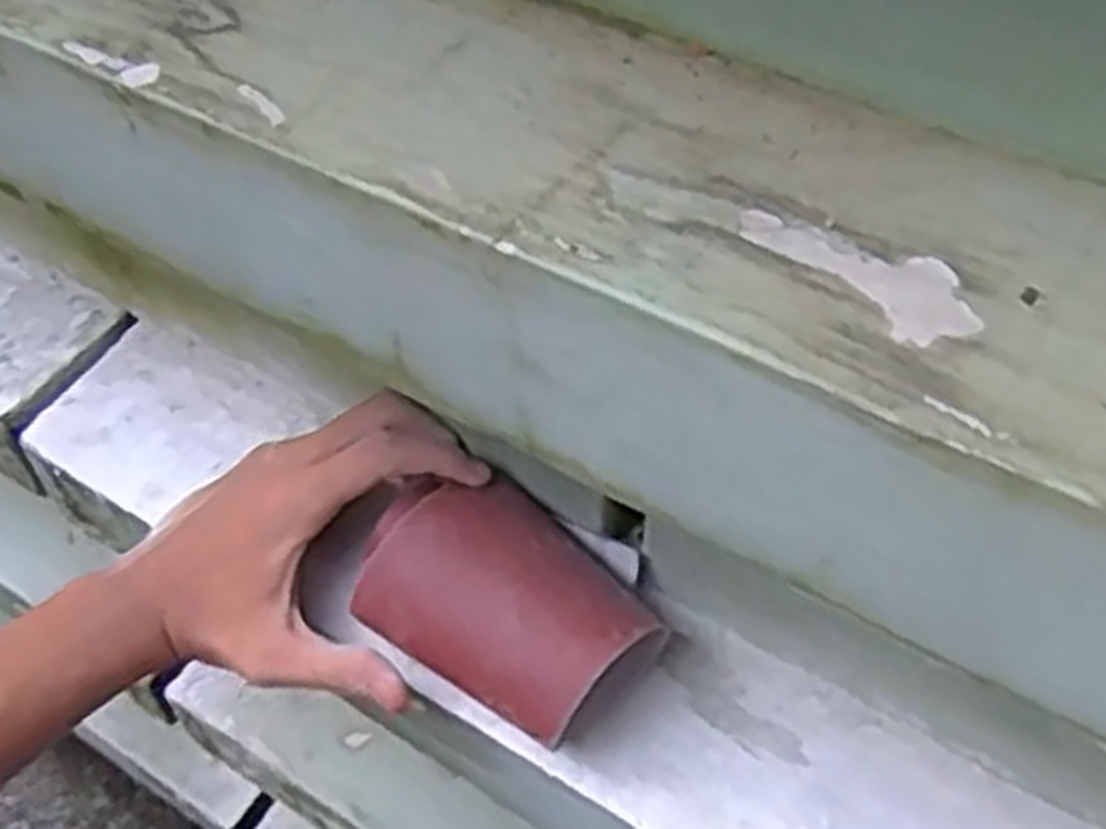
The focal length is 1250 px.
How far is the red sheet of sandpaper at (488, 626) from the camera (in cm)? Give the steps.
Edges: (387, 507), (636, 672)
True size ≈ 11.9 cm
Size in the image = √((636 − 387)² + (672 − 507)²) = 299 px
Depth = focal length × true size / size in the image = 1250 × 11.9 / 299 = 49.7 cm
